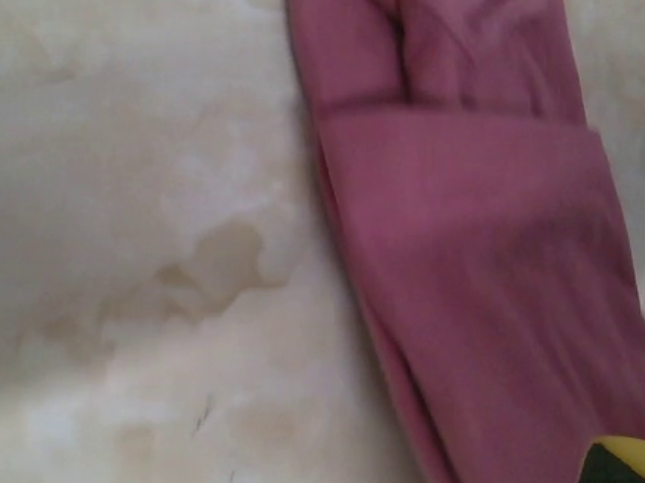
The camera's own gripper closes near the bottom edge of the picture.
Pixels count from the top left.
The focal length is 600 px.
<question>How deep is the maroon t-shirt at (469, 178) relative to the fingertips, in the gripper's pointing direction? Use a full sentence.</question>
<answer>The approach depth from the fingertips to the maroon t-shirt at (469, 178) is about 150 mm.</answer>
<question>Relative to my fingertips, how far to the side is the maroon t-shirt at (469, 178)? Use a full sentence.</question>
<answer>Laterally, the maroon t-shirt at (469, 178) lies away from the gripper tips by 73 mm to the right.</answer>
